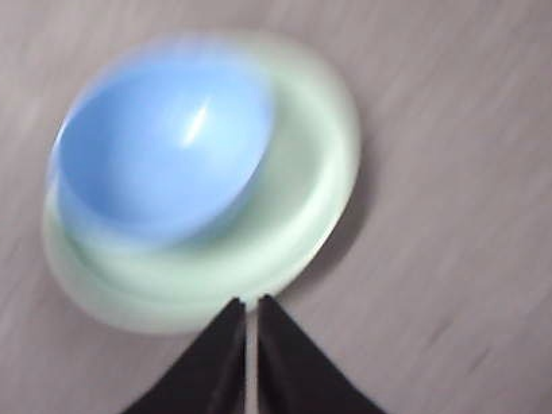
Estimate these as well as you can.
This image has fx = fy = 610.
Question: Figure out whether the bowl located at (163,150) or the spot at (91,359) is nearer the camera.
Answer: The spot at (91,359) sits closer.

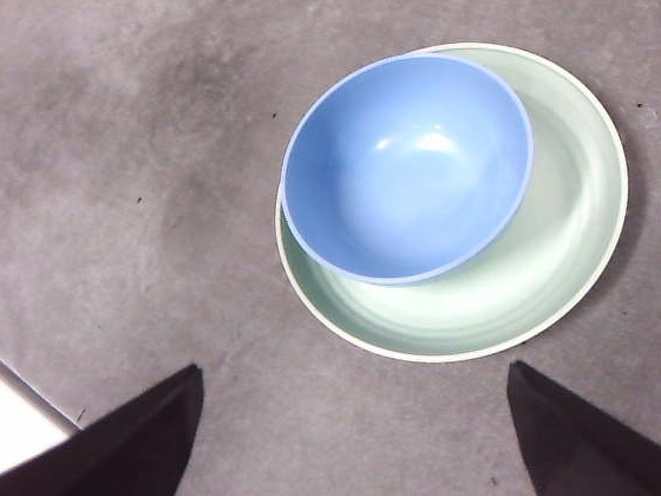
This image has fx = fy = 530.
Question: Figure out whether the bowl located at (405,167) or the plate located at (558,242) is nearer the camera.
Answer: The plate sits closer.

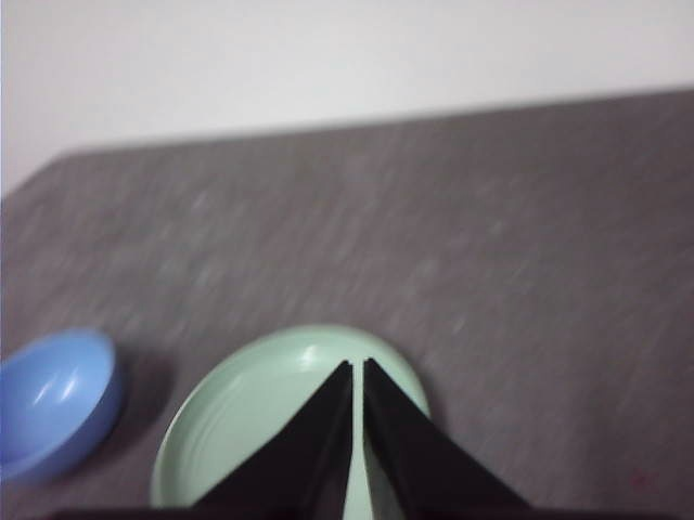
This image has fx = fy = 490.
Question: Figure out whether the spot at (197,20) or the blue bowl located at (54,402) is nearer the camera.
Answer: The blue bowl located at (54,402) sits closer.

